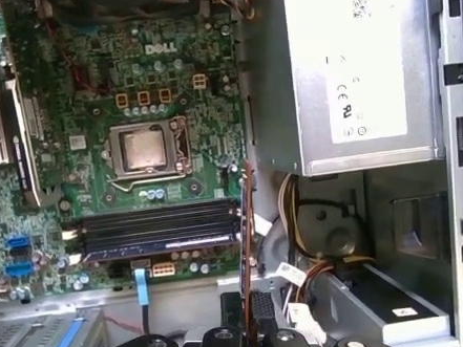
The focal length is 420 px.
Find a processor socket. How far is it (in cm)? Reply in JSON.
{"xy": [147, 151], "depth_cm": 35.5}
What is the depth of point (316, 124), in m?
0.225
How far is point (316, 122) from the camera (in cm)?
22.5
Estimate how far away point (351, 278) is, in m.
0.321
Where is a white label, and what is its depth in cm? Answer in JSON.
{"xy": [364, 64], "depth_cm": 22.3}
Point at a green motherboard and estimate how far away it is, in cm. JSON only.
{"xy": [93, 85], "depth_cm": 35.1}
